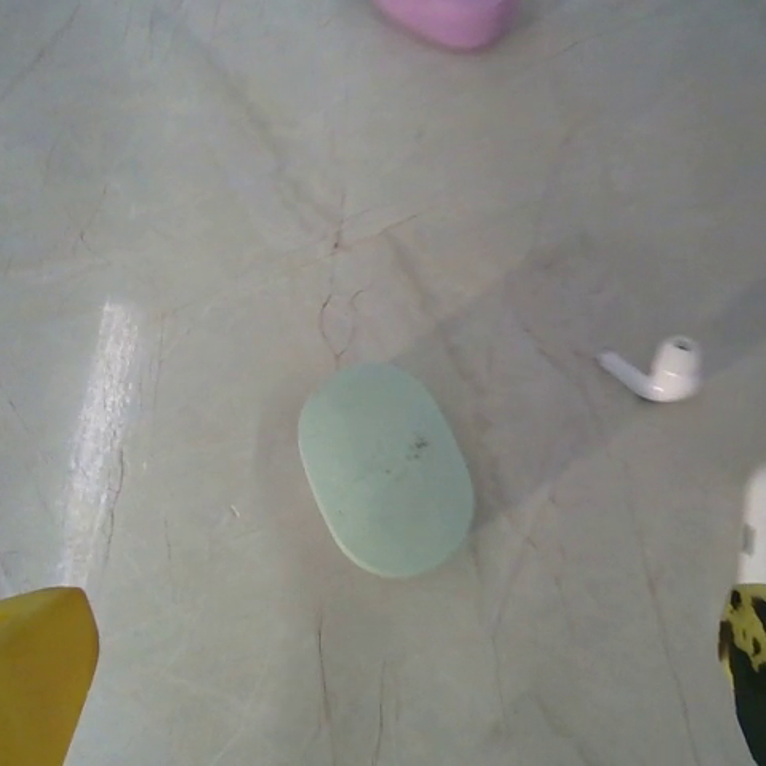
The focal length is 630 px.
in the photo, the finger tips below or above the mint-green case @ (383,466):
Below.
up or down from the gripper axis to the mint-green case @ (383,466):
Down.
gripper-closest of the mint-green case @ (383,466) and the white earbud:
The mint-green case.
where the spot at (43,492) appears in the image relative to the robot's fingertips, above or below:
Above.
